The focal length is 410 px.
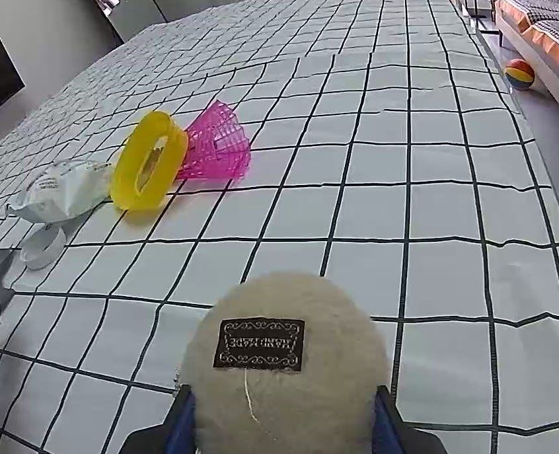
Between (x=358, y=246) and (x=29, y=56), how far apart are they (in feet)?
6.366

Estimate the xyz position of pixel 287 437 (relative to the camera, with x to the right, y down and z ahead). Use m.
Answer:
(0.002, 0.053, 0.094)

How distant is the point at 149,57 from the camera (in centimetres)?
71.1

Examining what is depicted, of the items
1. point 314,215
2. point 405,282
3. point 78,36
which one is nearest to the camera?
point 405,282

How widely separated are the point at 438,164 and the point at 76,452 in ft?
0.821

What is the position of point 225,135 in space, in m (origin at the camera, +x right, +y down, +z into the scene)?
(-0.038, -0.066, 0.283)

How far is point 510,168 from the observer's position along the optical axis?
0.217 metres

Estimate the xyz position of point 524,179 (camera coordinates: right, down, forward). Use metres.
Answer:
(0.142, -0.034, 0.206)

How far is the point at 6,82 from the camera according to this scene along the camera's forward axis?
1.331 m

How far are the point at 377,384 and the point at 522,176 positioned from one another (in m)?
0.172

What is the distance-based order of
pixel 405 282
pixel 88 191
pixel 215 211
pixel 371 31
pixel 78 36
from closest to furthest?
pixel 405 282
pixel 215 211
pixel 88 191
pixel 371 31
pixel 78 36

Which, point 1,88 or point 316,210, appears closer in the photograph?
point 316,210

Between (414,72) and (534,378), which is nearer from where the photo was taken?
(534,378)

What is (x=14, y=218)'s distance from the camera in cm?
34.9

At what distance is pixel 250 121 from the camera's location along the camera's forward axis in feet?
1.111

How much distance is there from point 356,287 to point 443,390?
6.3 centimetres

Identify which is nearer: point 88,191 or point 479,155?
point 479,155

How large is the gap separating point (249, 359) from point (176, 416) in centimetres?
2.5

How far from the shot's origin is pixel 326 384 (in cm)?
10.0

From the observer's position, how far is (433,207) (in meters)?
0.206

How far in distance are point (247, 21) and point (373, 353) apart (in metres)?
0.742

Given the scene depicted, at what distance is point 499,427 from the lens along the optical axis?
112 millimetres

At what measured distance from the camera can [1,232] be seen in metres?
0.338
